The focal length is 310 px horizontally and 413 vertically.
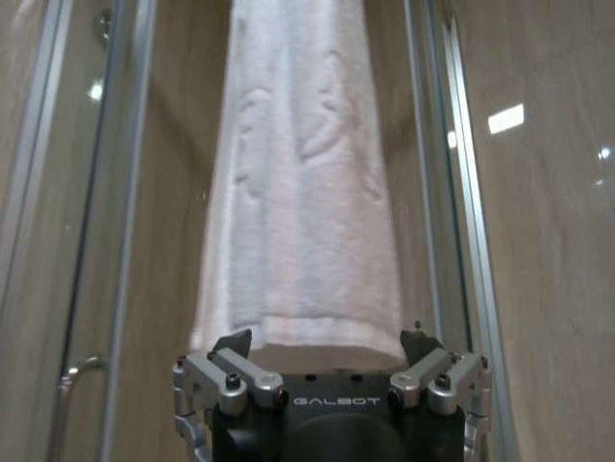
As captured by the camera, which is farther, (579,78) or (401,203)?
(401,203)

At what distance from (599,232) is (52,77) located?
1.17 metres

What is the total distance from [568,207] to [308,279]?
661 mm

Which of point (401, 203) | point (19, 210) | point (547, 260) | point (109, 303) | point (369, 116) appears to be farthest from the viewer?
point (401, 203)

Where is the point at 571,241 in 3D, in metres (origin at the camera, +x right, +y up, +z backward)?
(0.542, -0.012, -0.663)

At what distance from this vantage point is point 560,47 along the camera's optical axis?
2.212ft

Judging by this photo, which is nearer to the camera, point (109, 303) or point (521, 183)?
point (109, 303)

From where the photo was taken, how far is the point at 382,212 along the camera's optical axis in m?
0.30

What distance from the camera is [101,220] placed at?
48.4 cm

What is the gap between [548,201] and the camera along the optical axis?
66.9 cm

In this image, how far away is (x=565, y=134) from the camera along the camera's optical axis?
2.162 feet

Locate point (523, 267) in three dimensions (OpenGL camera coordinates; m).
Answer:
(0.465, -0.055, -0.699)

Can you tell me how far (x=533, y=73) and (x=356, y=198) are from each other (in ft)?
2.08

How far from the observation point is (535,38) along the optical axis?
2.281 ft

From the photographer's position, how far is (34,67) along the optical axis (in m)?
0.69

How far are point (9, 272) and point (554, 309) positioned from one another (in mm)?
1117

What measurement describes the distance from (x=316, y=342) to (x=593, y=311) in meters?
0.71

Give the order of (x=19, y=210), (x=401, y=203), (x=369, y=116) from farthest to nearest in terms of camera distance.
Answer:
(x=401, y=203) → (x=19, y=210) → (x=369, y=116)

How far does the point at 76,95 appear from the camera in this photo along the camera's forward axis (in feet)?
2.12

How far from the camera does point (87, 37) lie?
2.302 feet

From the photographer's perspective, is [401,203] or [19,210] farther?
[401,203]

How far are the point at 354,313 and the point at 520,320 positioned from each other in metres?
0.64

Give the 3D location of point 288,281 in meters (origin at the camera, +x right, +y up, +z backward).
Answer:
(-0.023, -0.032, -0.285)
